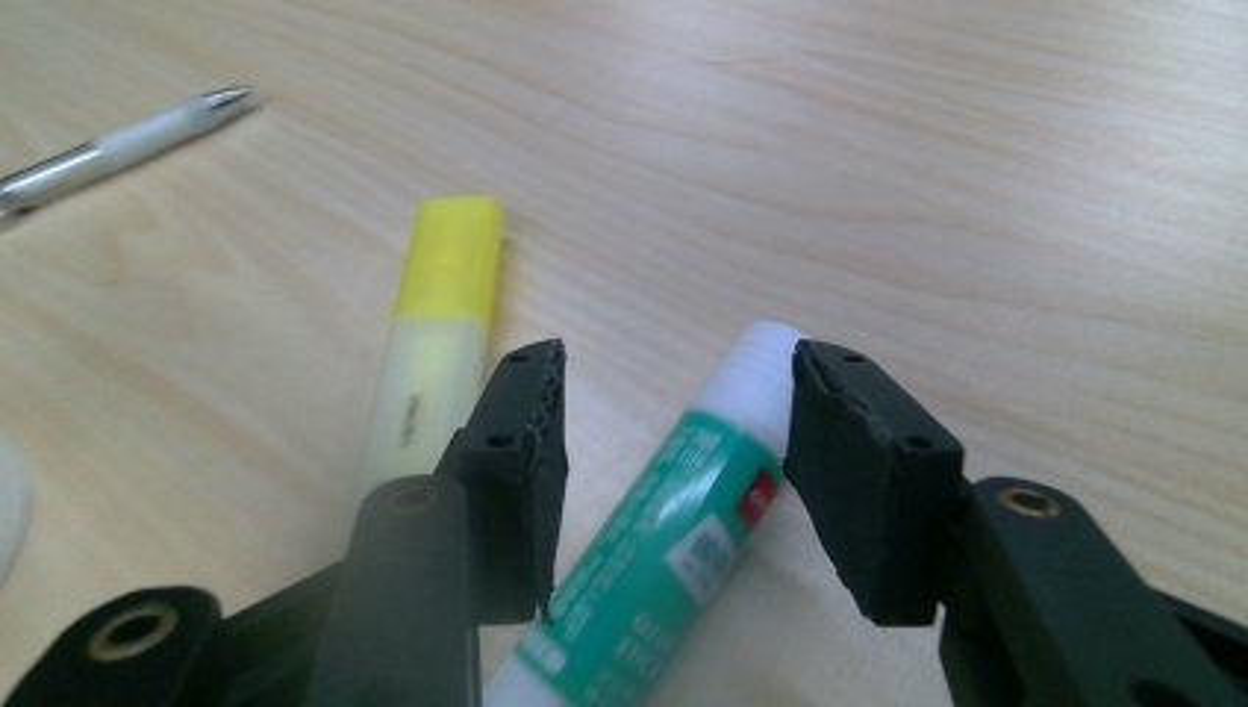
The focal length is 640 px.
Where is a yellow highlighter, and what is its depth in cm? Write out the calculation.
Pixel: (428, 346)
Edges: (389, 338), (488, 358)
Apparent size = √((488 − 389)² + (358 − 338)²) = 101 px
True size ≈ 2.4 cm
Depth = focal length × true size ÷ apparent size = 640 × 2.4 ÷ 101 = 15.2 cm
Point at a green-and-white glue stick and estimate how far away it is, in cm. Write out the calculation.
Pixel: (669, 537)
Edges: (622, 504), (728, 579)
Apparent size = √((728 − 622)² + (579 − 504)²) = 130 px
True size ≈ 2.4 cm
Depth = focal length × true size ÷ apparent size = 640 × 2.4 ÷ 130 = 11.8 cm
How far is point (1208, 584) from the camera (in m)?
0.124
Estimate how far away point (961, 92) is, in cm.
19.8
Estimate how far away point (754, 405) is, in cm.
12.8
